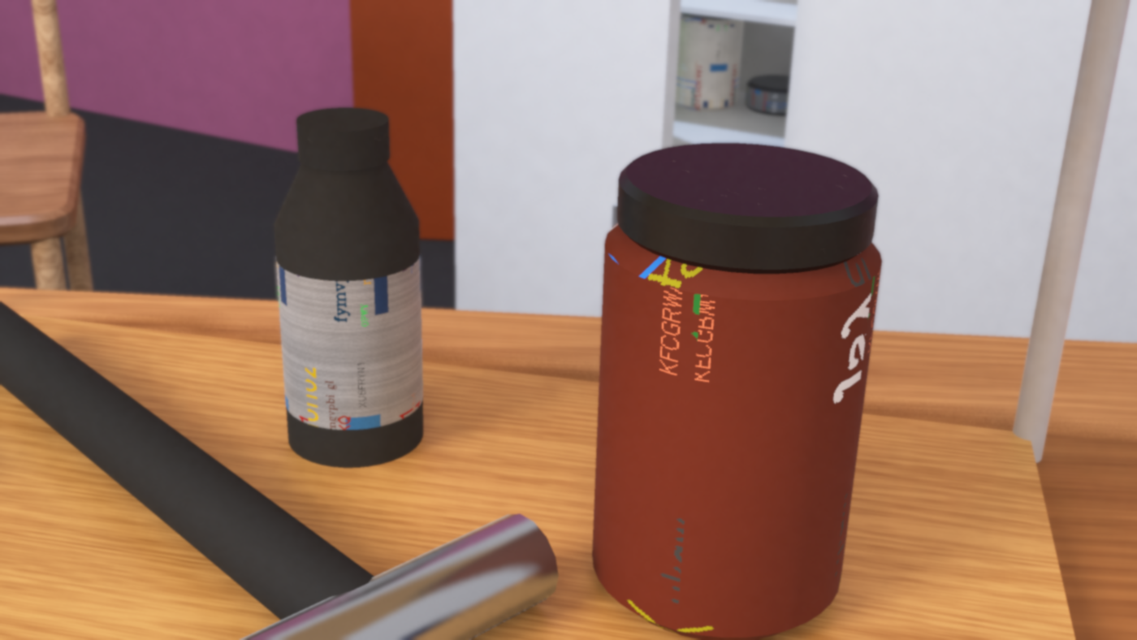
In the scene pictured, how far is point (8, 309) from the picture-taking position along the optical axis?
0.51 meters

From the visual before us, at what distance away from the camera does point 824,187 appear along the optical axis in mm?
345

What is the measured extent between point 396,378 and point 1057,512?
0.23 meters

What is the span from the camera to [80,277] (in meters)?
1.74

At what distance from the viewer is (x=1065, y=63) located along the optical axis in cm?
131.6

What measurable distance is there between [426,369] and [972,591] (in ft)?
0.75

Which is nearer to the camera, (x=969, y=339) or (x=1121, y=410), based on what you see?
(x=1121, y=410)

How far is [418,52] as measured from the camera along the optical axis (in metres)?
2.46

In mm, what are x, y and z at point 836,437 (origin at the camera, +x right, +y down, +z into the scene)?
(71, 31, 352)

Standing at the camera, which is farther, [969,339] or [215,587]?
[969,339]

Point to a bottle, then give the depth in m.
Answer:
[349, 296], 0.432 m

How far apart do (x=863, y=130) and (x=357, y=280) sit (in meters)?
1.10

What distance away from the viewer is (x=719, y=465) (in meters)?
0.34

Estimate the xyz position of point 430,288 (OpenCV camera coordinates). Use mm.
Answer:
(-247, -56, 2377)

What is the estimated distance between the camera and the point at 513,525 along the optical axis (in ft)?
1.24

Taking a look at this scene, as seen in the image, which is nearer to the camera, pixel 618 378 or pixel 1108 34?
pixel 618 378

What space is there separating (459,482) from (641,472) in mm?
110

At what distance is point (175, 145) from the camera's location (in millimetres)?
3148
